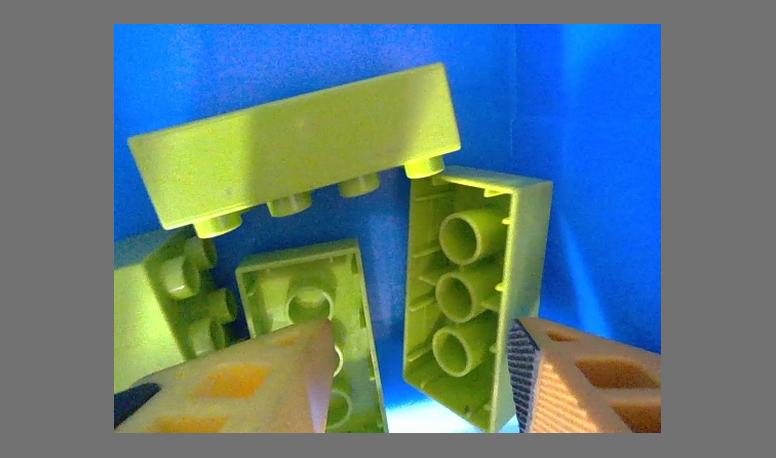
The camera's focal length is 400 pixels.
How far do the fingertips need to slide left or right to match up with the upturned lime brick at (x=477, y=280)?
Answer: right by 1.4 centimeters
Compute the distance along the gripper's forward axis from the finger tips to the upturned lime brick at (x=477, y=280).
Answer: 1.2 centimeters
